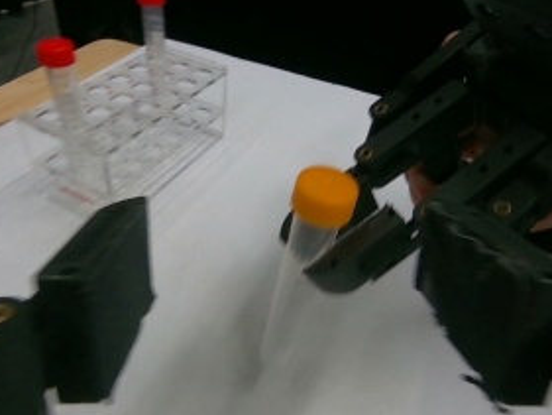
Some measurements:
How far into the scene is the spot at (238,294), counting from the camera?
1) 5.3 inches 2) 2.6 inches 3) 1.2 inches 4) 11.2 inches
4)
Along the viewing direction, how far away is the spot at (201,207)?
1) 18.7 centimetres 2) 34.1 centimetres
2)
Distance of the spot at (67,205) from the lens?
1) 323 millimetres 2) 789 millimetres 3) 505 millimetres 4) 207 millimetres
1)
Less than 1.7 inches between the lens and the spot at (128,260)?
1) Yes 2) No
2)
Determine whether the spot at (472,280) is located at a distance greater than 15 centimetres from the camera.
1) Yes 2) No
2)
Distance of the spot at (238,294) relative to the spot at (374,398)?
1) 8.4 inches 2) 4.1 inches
2)
